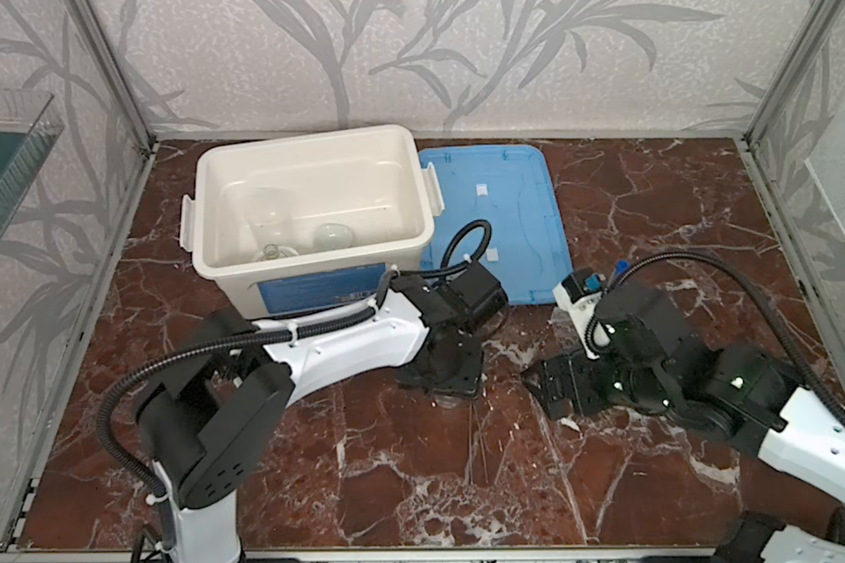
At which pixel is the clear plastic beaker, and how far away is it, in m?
(266, 213), 1.018 m
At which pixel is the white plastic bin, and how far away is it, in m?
(303, 221), 1.127 m
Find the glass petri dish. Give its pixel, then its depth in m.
(334, 236), 1.069 m
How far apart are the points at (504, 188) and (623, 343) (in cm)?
58.1
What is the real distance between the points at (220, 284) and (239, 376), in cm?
39.6
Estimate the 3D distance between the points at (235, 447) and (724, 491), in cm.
67.2
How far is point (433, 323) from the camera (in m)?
0.625
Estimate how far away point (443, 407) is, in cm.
89.9
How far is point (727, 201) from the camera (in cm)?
114.6
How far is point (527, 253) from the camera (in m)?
1.065
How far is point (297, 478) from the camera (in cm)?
83.9
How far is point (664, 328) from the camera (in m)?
0.574
